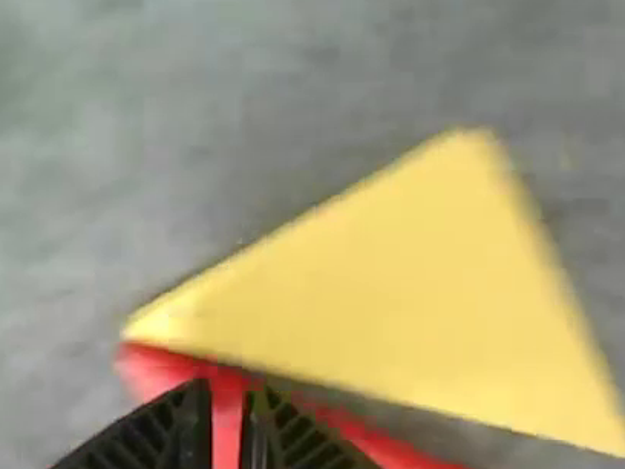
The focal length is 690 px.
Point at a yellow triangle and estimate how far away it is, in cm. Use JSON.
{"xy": [417, 291], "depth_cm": 12.6}
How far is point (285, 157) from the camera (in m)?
0.12
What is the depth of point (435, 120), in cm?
11.7
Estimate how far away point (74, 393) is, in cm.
13.8
